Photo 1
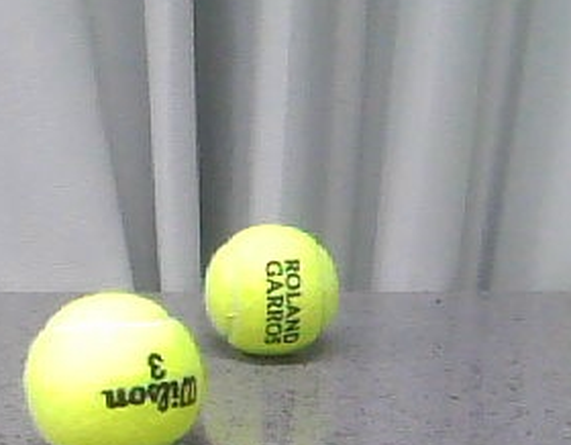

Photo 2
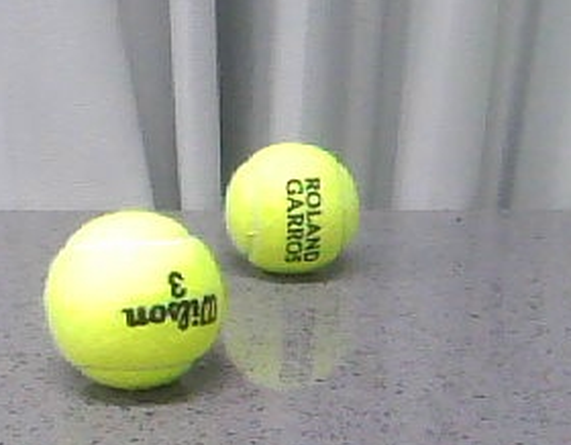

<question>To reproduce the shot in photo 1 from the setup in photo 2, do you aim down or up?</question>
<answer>Up</answer>
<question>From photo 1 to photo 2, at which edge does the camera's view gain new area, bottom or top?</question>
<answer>Bottom</answer>
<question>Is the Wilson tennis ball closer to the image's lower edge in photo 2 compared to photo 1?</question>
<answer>No</answer>
